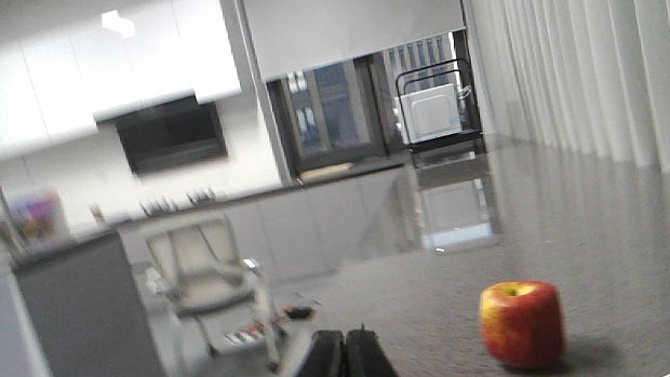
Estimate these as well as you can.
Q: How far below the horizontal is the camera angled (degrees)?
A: 4°
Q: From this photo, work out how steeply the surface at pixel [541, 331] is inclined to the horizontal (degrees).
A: 88°
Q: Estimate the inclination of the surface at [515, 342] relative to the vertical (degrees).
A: 1°
